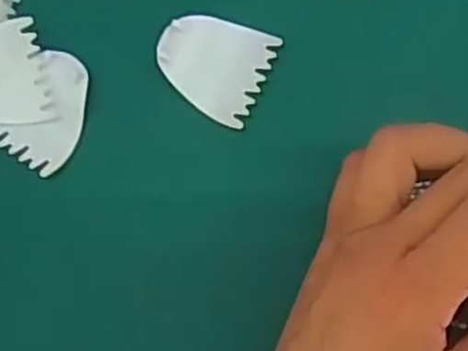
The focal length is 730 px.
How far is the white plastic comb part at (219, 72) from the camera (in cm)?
29.4
